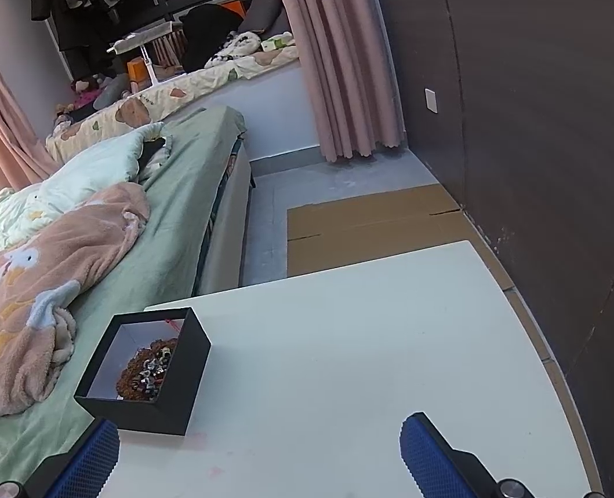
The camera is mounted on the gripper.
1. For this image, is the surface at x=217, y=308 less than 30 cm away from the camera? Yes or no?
No
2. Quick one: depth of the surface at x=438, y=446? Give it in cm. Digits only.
8.2
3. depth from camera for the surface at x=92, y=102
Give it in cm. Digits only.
202.5
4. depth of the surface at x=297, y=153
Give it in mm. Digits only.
1876
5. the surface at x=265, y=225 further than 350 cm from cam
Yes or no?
No
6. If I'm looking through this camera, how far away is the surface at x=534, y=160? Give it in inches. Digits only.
28.5
